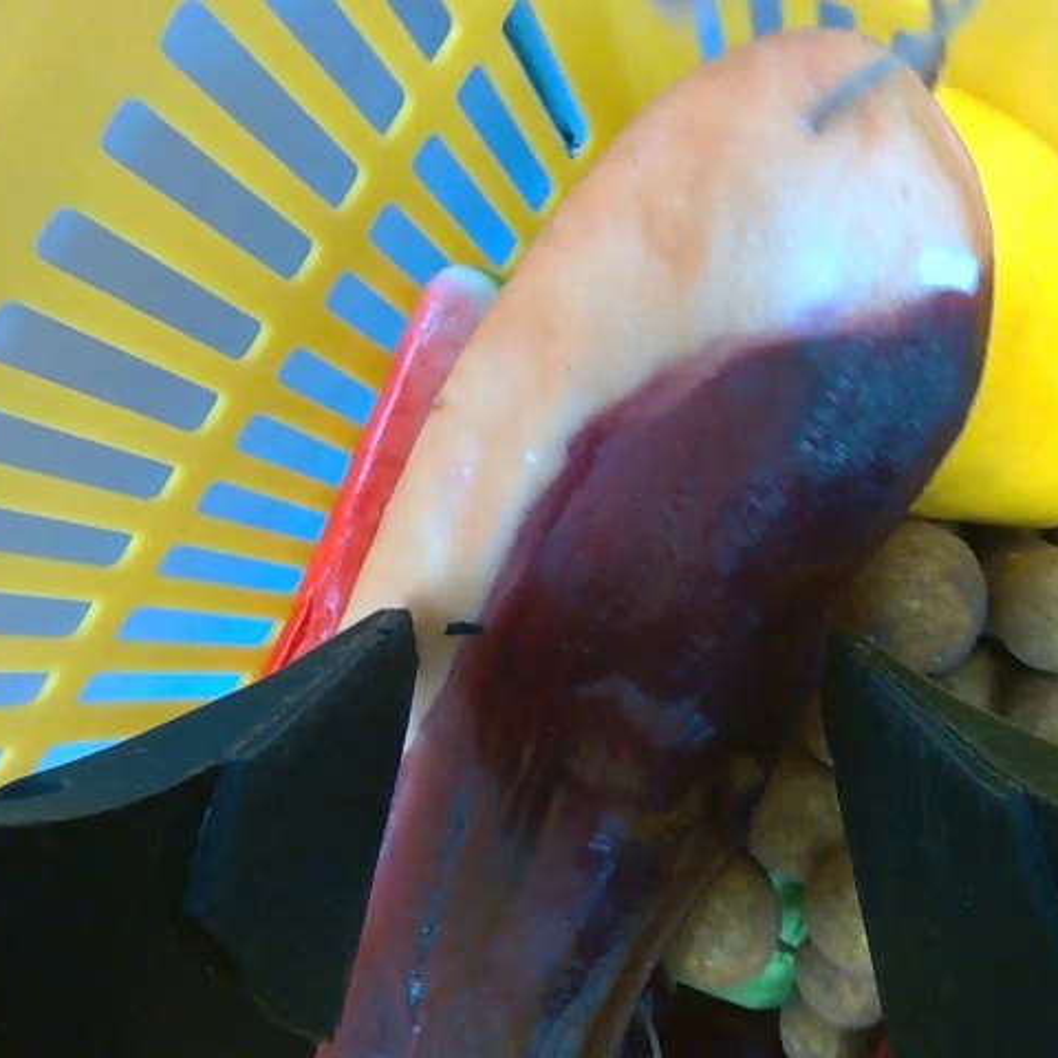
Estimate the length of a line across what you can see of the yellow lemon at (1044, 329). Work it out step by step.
True size ~ 6.6 cm
Edges: (1033, 526), (1055, 149)
Size in the image = sqrt((1055 - 1033)**2 + (526 - 149)**2) = 378 px
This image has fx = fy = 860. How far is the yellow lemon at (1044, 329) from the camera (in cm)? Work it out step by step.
Distance = focal length * true size / size in the image = 860 * 6.6 / 378 = 15.0 cm
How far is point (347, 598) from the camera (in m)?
0.192
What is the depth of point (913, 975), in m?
0.102
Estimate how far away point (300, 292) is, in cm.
15.7
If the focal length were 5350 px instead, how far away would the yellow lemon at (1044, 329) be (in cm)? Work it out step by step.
Distance = focal length * true size / size in the image = 5350 * 6.6 / 378 = 93.4 cm
